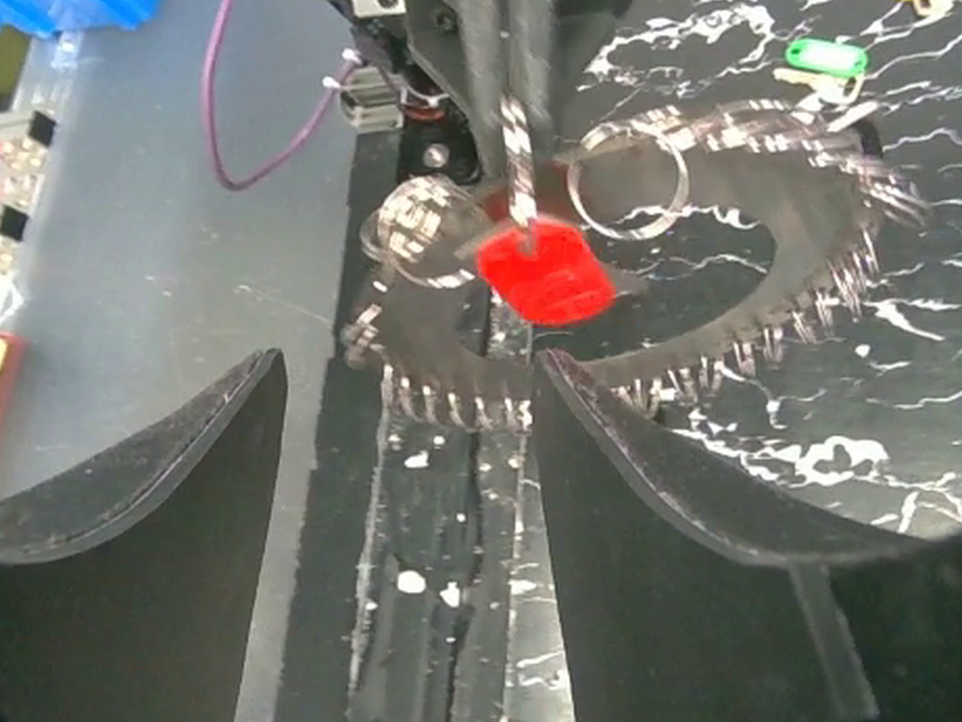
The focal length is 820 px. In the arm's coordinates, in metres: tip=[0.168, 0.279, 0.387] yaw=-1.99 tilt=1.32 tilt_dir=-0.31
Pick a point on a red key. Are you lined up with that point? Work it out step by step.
Red key: pixel (551, 278)
Going straight down, the gripper lands at: (679, 554)
Offset right in the picture ≈ 0.023 m, after correcting for the viewing angle (in raw pixels, the point is left of the landing spot)
Offset up in the picture ≈ 0.021 m
Picture right, in the arm's axes = (cos(yaw), sin(yaw)) = (cos(-1.99), sin(-1.99)) = (-0.407, -0.913)
Picture up, in the arm's axes = (-sin(yaw), cos(yaw)) = (0.913, -0.407)
Move = offset right · picture right + offset up · picture up = 0.023 · (-0.407, -0.913) + 0.021 · (0.913, -0.407) = (0.010, -0.030) m
Target = tip + move = (0.168, 0.279) + (0.010, -0.030) = (0.178, 0.249) m
Length of the move = √(0.010² + (-0.030)²) = 0.032 m
Lined up (within 0.02 m)? 0.032 ≥ 0.02, so no
